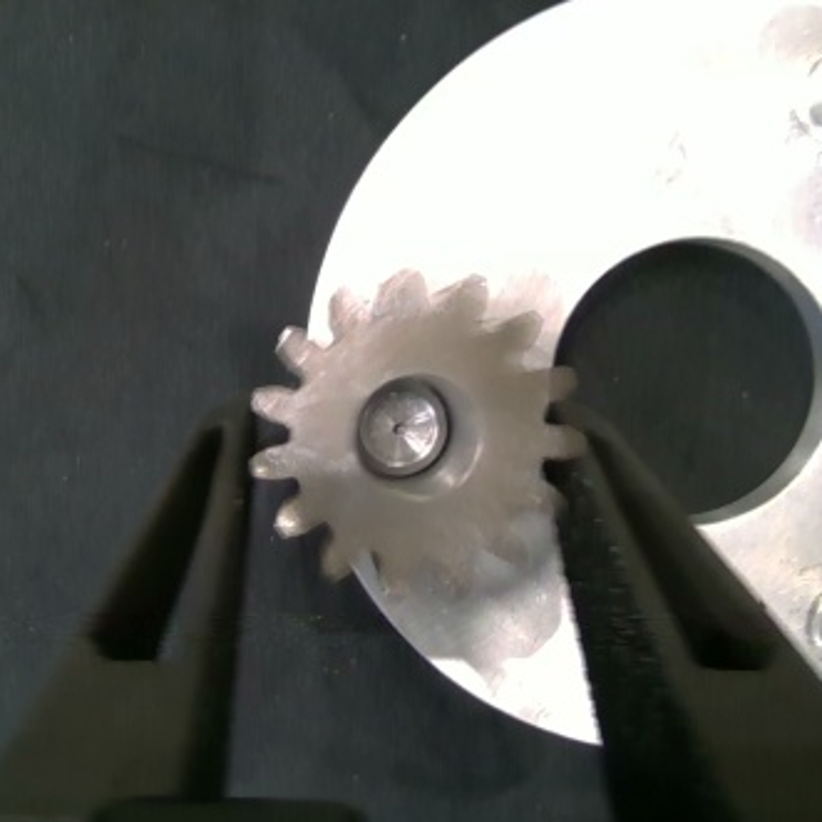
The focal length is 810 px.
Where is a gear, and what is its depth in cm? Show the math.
Location: (413, 448)
Edge pixels: (411, 580), (422, 282)
Size in pixels = sqrt((422 - 411)^2 + (580 - 282)^2) = 298 px
Real size ≈ 4.1 cm
Distance = focal length * real size / size in pixels = 810 * 4.1 / 298 = 11.1 cm
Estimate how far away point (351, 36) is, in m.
0.140
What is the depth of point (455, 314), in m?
0.111
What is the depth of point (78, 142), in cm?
14.3
